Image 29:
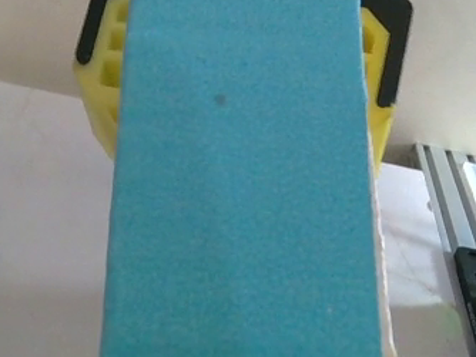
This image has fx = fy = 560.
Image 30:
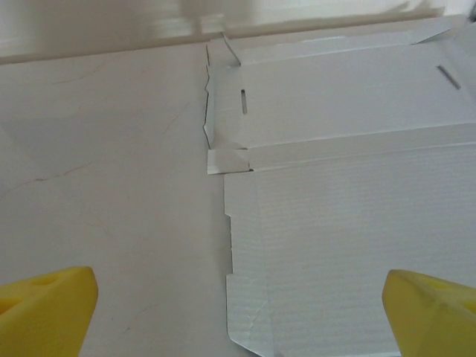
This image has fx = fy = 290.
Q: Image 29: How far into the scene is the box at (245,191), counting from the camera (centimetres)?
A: 6.1
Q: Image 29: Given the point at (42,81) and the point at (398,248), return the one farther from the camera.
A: point at (42,81)
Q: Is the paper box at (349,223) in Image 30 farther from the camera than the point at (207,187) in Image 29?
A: yes
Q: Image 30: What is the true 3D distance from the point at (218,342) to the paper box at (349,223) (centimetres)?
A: 10.7
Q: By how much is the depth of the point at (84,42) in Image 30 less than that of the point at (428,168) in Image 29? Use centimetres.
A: 26.7
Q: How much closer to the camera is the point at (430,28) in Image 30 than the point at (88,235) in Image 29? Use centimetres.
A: 16.7
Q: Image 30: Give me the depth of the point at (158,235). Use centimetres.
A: 20.1
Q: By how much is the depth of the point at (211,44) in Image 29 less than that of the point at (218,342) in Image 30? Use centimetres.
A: 8.6
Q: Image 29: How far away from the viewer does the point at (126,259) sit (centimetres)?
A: 5.8
